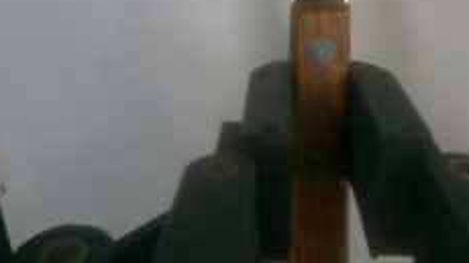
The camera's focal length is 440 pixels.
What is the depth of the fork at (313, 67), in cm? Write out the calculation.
True size ≈ 1.2 cm
Opposite edges: (292, 67), (349, 67)
Apparent size = 349 - 292 = 57 px
Distance = focal length * true size / apparent size = 440 * 1.2 / 57 = 9.3 cm
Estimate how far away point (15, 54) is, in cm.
14.0
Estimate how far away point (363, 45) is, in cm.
14.2
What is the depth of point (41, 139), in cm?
13.9
